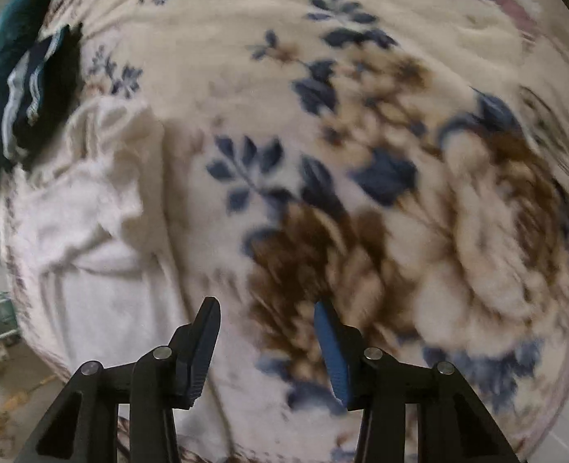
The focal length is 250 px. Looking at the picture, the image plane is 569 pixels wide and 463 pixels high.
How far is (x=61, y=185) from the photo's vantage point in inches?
10.01

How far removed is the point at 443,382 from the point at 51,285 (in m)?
0.51

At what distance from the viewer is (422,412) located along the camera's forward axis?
5.5cm

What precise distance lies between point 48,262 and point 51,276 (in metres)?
0.02

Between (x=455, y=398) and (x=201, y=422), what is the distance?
26.4cm

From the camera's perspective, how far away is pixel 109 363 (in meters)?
0.25

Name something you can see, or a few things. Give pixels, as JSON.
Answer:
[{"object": "bare blanket", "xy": [391, 164]}]

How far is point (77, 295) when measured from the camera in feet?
0.84

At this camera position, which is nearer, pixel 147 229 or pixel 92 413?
pixel 92 413

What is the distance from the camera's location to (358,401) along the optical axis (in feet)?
0.20

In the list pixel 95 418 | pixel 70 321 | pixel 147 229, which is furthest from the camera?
pixel 70 321

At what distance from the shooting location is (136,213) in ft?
0.64

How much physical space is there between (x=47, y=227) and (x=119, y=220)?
0.831 feet

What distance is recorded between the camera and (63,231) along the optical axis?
25.3cm

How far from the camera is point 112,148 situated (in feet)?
0.58

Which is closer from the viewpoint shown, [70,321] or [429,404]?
[429,404]

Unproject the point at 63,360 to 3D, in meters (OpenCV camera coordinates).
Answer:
(-0.455, 0.268, 0.326)

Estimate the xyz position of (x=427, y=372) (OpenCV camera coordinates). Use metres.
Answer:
(0.048, 0.045, 0.064)
